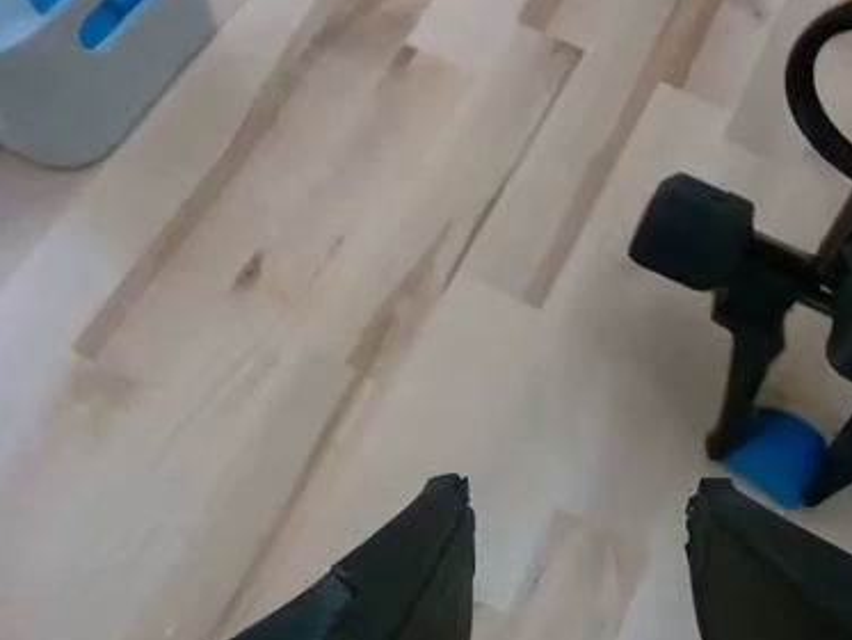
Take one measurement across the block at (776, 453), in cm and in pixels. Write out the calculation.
Real size ≈ 3.4 cm
Endpoints: (745, 434), (812, 476)
Size in pixels = √((812 − 745)² + (476 − 434)²) = 79 px
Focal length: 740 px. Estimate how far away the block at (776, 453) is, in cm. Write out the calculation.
Distance = focal length × real size / size in pixels = 740 × 3.4 / 79 = 31.8 cm
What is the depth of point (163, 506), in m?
0.300
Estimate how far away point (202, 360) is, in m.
0.322
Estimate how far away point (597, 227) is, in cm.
36.3
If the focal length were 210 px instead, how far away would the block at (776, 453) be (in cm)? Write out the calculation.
Distance = focal length × real size / size in pixels = 210 × 3.4 / 79 = 9.0 cm
